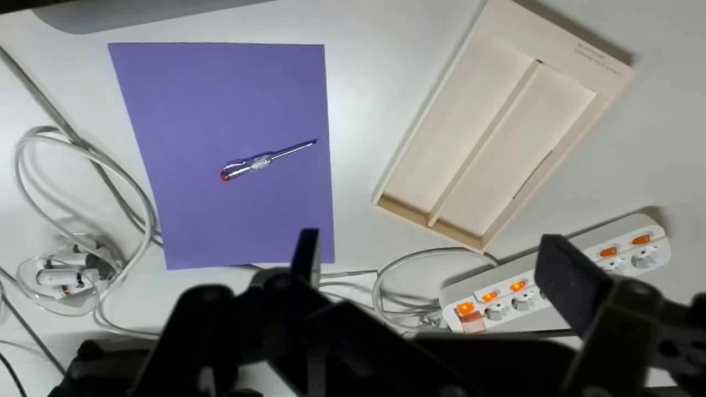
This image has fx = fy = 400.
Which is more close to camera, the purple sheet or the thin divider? The thin divider.
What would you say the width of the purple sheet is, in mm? 257 mm.
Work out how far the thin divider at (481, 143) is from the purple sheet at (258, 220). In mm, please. 331 mm.
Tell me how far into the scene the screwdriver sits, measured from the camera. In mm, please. 546 mm.
